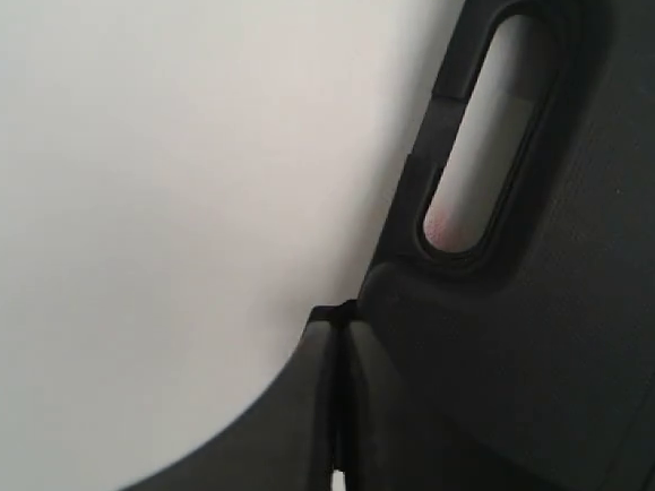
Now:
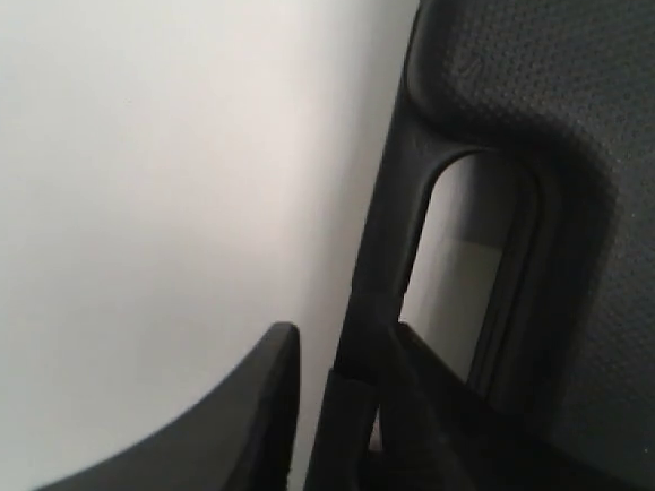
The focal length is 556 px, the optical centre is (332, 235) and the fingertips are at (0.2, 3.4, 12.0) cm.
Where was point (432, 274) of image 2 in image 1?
[483, 121]
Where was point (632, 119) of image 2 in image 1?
out of view
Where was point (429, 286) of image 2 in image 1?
[479, 130]
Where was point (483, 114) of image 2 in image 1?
out of view
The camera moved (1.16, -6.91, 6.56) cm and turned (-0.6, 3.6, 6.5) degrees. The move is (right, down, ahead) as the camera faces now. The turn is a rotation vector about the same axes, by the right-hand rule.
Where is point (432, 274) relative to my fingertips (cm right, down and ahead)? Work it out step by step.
Same point in image 1: (483, 121)
Lens distortion: small
With the camera's turn undone = (483, 121) rotated by (0.6, -3.6, -6.5) degrees = (433, 102)
Shift in y = 102 − 274 = -172 px
Pixels from centre = 102 − 235 = -133 px
Depth = (focal length × move down − pixels from centre × move ahead) / shift = (556 × (-6.91) − (-133) × 6.56) / (-172) = (-3841.96 − (-872.48)) / (-172) = -2969.48 / (-172) = 17.3 cm
Right of the camera = (x − centre x) × depth / focal length = (432 − 332) × 17.3 / 556 = 3.1 cm
Down from the camera = (y − centre y) × depth / focal length = (274 − 235) × 17.3 / 556 = 1.2 cm
From the fingertips = (right, down, depth) − fingertips = (3.1, 1.2, 17.3) − (0.2, 3.4, 12.0) = (2.9, -2.2, 5.3) cm
Between the fingers? no
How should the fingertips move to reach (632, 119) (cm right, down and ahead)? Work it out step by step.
Same point in image 1: out of view, so can't triangulate
Estimated depth ≈ 10.4 cm
Right of the camera = (x − centre x) × depth / focal length = (632 − 332) × 10.4 / 556 = 5.6 cm
Down from the camera = (y − centre y) × depth / focal length = (119 − 235) × 10.4 / 556 = -2.2 cm
From the fingertips = (right, down, depth) − fingertips = (5.6, -2.2, 10.4) − (0.2, 3.4, 12.0) = (5.4, -5.6, -1.6) cm
Between the fingers? no
